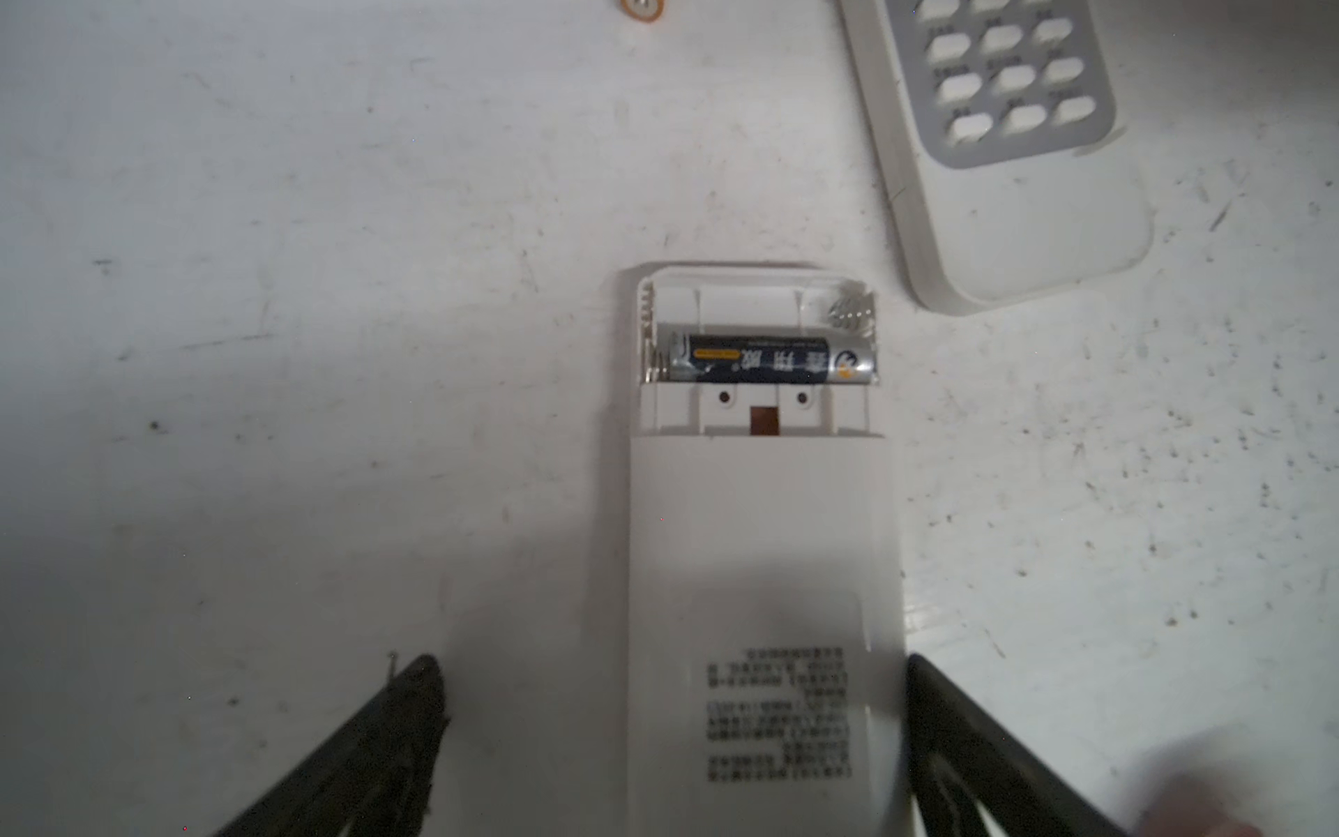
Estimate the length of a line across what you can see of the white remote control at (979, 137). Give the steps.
True size ≈ 5.5 cm
Opposite edges: (880, 163), (1113, 102)
Size in pixels = √((1113 − 880)² + (163 − 102)²) = 241 px
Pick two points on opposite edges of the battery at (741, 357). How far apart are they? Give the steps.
True size ≈ 4.6 cm
Opposite edges: (659, 355), (875, 361)
Size in pixels = √((875 − 659)² + (361 − 355)²) = 216 px
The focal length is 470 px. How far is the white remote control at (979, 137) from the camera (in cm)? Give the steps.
Depth = focal length × true size / size in pixels = 470 × 5.5 / 241 = 10.7 cm
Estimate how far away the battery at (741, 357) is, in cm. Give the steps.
Depth = focal length × true size / size in pixels = 470 × 4.6 / 216 = 10.0 cm
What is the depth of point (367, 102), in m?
0.103
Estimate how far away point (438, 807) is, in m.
0.097
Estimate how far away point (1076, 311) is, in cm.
12.0
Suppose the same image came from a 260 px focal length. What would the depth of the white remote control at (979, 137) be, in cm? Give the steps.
Depth = focal length × true size / size in pixels = 260 × 5.5 / 241 = 5.9 cm
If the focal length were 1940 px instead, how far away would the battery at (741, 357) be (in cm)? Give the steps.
Depth = focal length × true size / size in pixels = 1940 × 4.6 / 216 = 41.3 cm
